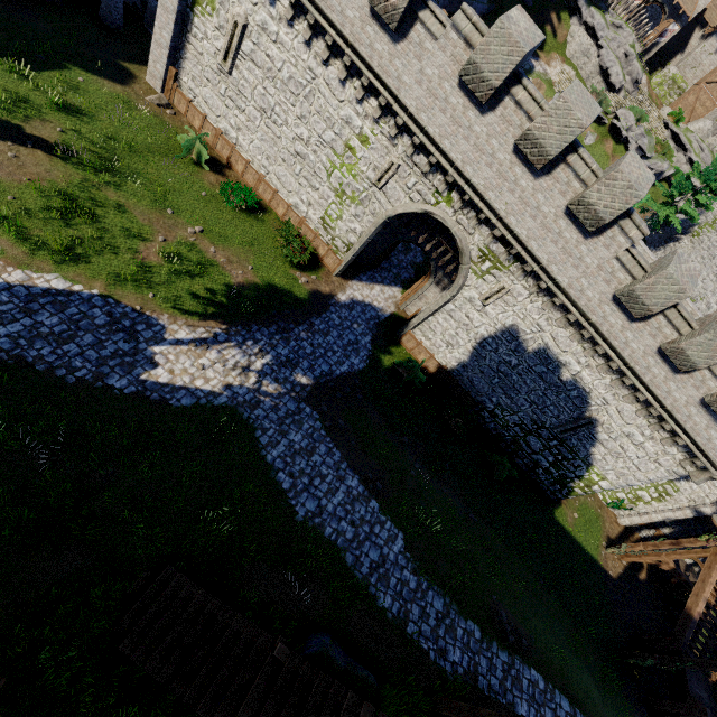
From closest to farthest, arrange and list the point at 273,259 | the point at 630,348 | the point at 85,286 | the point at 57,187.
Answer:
the point at 85,286
the point at 57,187
the point at 630,348
the point at 273,259

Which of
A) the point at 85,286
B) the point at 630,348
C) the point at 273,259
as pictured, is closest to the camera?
the point at 85,286

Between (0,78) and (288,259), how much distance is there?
12322 millimetres

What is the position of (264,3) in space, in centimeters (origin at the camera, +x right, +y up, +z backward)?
(-378, 1433, -1449)

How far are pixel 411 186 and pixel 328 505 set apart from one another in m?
13.7

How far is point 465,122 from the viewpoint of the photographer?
13.3m

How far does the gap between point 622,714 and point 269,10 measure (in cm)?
3358

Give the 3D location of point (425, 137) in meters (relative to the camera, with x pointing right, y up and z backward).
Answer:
(2.65, 8.81, -14.27)

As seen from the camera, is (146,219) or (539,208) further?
(146,219)

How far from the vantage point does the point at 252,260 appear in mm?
17094

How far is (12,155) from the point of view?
12.7 m

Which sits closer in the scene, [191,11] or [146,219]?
[146,219]

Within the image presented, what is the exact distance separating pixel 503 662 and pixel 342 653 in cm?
635

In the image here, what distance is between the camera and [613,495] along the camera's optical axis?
2552 cm

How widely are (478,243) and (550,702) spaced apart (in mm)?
17362

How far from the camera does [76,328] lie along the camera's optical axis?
450 inches

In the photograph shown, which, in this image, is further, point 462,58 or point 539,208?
point 539,208

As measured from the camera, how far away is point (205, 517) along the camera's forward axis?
35.4 feet

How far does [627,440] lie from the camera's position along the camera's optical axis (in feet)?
59.5

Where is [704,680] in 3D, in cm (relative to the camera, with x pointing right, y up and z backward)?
(1796, -1673, -1862)

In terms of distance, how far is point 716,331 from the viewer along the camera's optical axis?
13086 millimetres

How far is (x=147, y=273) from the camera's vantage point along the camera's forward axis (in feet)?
44.8

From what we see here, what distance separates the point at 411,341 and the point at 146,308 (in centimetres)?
1301
